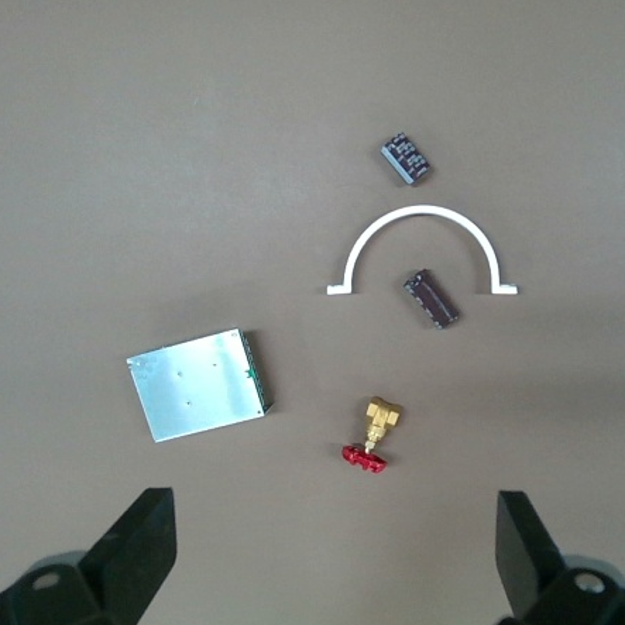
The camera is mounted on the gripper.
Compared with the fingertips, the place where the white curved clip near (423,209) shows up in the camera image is higher.
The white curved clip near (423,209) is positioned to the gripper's right.
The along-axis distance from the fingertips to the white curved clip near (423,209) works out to 41 cm.
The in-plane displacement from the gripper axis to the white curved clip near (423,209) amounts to 7 cm to the right and 13 cm up.
